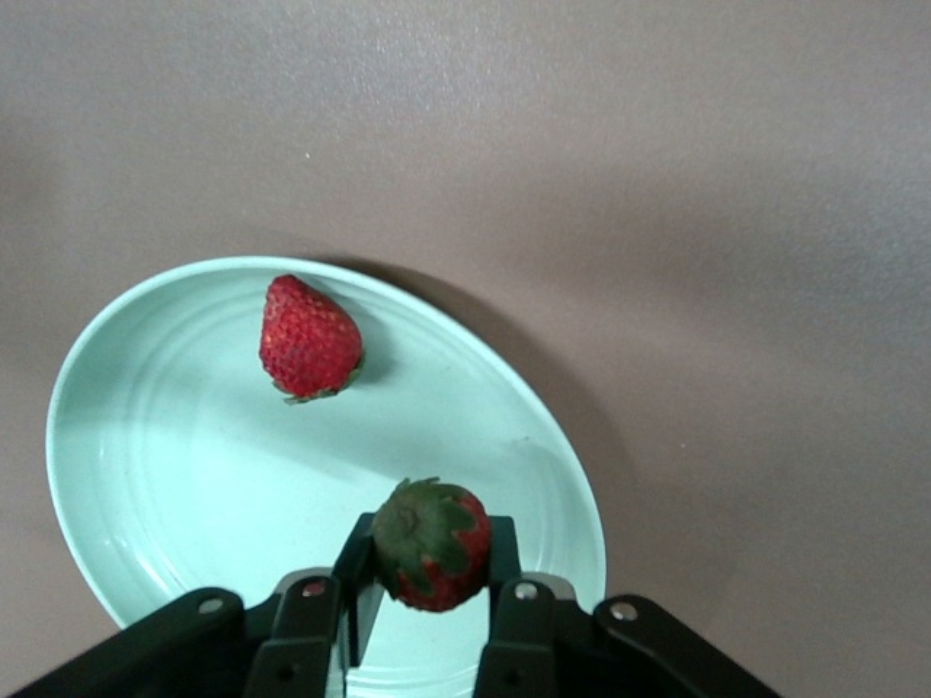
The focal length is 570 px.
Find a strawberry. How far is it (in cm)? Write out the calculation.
Pixel: (432, 544)
Endpoints: (432, 479), (432, 611)
Size in pixels = 611 - 479 = 132 px
Actual size ≈ 3.3 cm
Depth = focal length × actual size / size in pixels = 570 × 3.3 / 132 = 14.2 cm
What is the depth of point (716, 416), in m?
0.174
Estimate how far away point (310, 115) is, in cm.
16.8
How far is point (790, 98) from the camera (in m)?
0.142
